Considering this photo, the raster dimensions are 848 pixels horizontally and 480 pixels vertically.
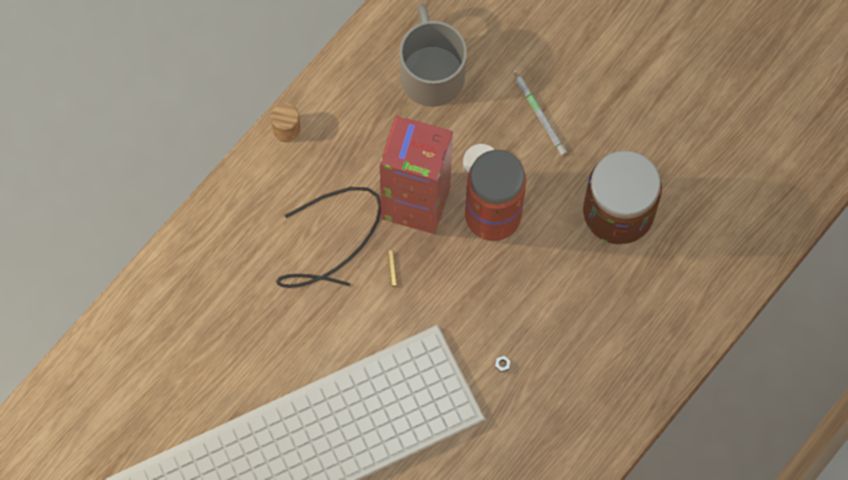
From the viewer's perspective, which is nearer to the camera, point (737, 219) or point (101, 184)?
point (737, 219)

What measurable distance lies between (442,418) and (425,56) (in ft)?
1.524

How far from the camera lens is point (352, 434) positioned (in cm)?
297.8

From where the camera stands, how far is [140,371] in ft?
9.898

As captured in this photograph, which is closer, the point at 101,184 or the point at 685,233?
the point at 685,233

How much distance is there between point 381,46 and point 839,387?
98.9 centimetres

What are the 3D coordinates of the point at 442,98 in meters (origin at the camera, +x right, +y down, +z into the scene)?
(0.023, -0.174, 3.100)

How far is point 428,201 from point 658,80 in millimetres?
369

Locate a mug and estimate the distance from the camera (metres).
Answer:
(432, 62), 3.136 metres

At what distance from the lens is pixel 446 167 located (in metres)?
2.947

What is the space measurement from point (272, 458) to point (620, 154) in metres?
0.545

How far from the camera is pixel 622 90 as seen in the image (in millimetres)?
3131

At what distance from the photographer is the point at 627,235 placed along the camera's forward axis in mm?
3031

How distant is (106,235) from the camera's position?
3.782 m

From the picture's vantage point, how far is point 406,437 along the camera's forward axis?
2977mm

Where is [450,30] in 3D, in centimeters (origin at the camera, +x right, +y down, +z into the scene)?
(3.2, -25.5, 307.4)

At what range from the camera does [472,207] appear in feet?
9.793
